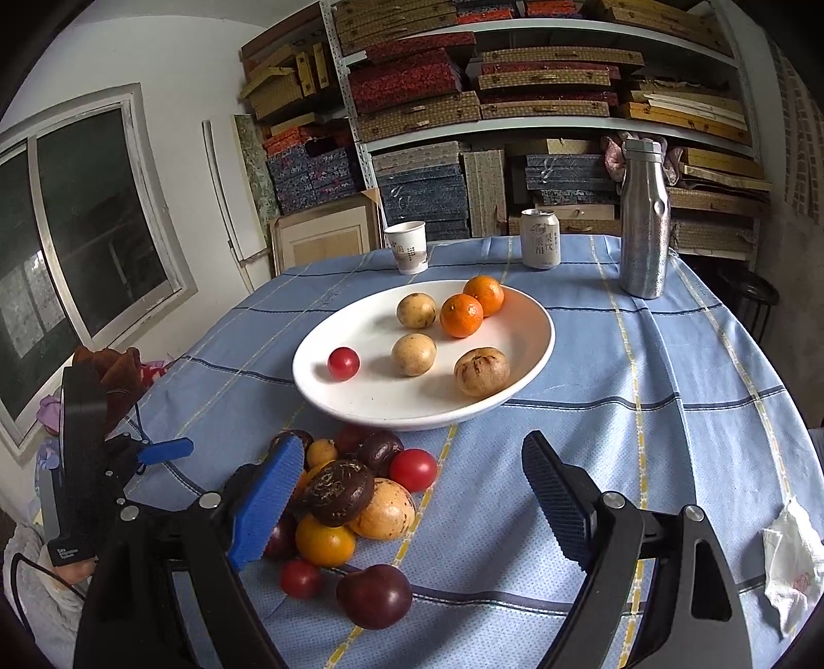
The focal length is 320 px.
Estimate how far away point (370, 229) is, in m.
1.349
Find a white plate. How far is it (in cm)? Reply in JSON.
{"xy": [379, 398], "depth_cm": 27.8}
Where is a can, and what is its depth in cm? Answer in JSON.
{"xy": [539, 224], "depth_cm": 42.5}
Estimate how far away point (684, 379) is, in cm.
21.9
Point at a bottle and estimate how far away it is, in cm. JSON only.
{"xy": [645, 198], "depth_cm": 28.1}
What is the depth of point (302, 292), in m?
0.602
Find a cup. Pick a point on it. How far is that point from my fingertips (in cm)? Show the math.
Where the fingertips would meet: pixel (416, 438), depth: about 12.9 cm
Cup: pixel (407, 238), depth: about 51.4 cm
Forward = object depth - fingertip depth = 51.4 - 12.9 = 38.5 cm
Right of the fingertips: about -1.2 cm
Down from the fingertips: about -22.7 cm
Total distance = sqrt(forward^2 + right^2 + down^2) = sqrt(38.5^2 + (-1.2)^2 + (-22.7)^2) = 44.7 cm
